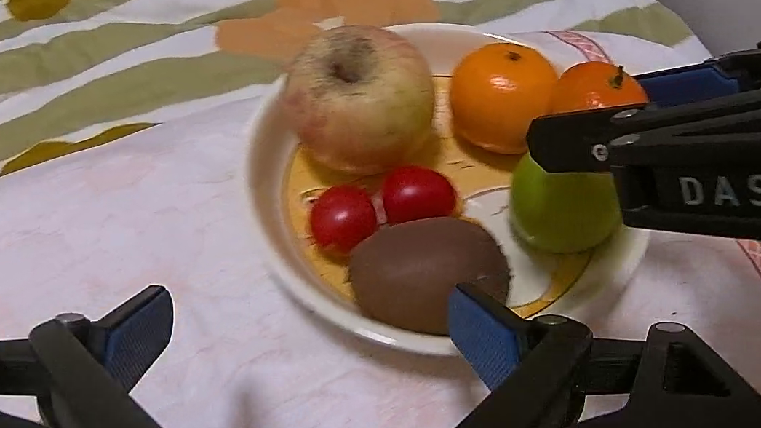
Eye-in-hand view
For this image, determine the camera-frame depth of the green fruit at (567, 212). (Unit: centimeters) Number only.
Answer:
20.9
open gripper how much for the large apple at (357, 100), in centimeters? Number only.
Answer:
6.8
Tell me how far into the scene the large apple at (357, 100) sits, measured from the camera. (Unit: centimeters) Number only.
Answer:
23.2
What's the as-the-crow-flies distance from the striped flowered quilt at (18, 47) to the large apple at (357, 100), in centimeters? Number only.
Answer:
66.0
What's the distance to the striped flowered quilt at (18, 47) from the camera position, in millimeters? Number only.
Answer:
695
